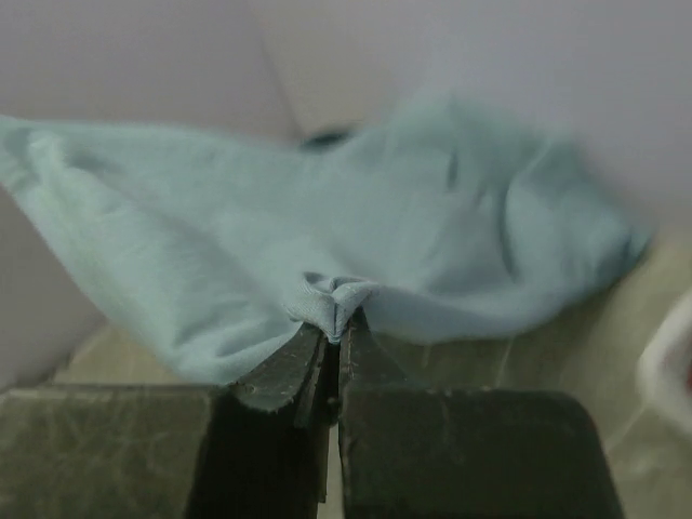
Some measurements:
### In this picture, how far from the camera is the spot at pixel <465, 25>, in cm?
49.1 cm

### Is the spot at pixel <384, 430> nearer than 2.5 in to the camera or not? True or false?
true

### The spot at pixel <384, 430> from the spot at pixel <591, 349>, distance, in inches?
22.1 in

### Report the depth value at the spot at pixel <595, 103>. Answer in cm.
45.5 cm

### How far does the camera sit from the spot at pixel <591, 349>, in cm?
50.6 cm

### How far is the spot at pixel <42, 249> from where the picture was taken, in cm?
66.1 cm

